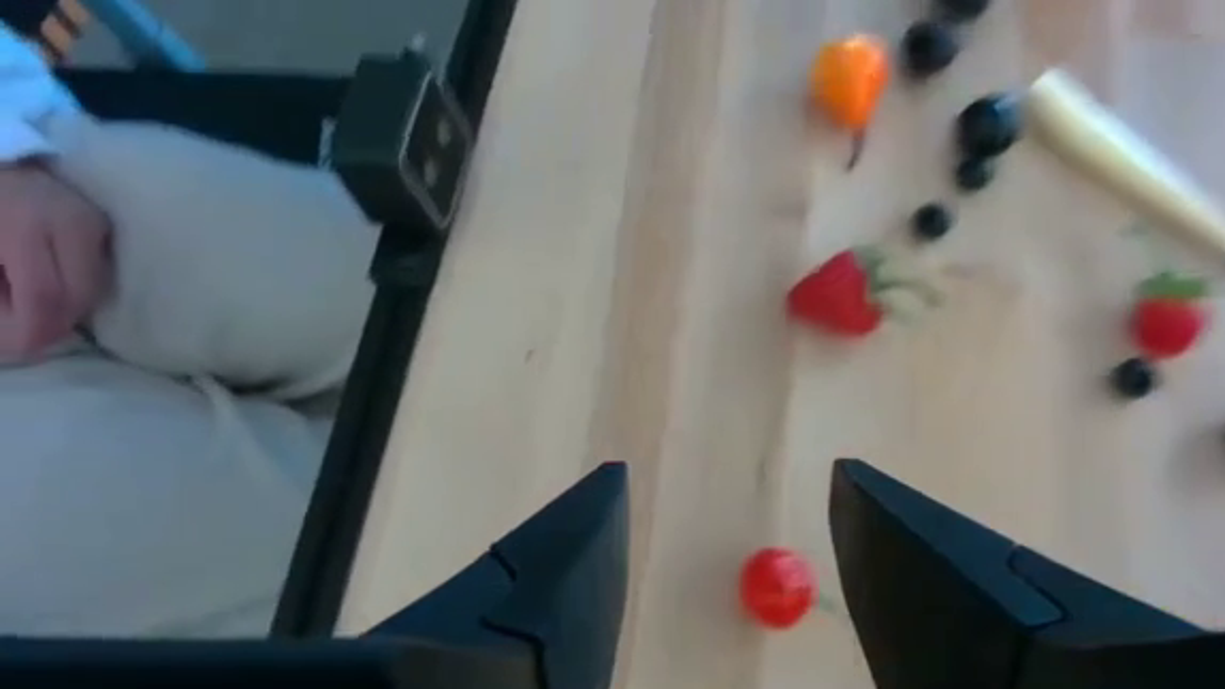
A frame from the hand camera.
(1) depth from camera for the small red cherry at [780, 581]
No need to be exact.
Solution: Somewhere near 0.22 m.
